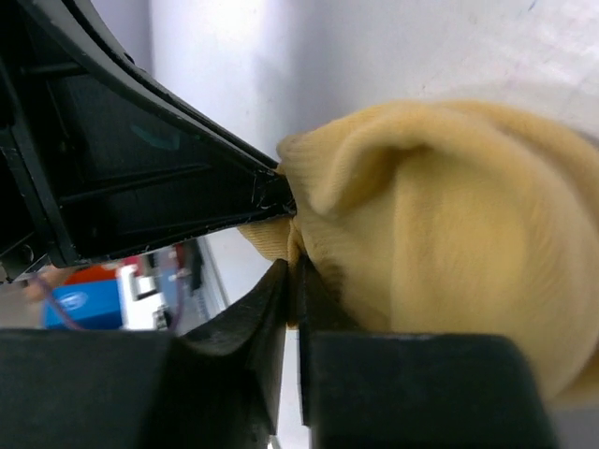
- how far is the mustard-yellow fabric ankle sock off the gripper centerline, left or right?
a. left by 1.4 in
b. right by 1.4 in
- b
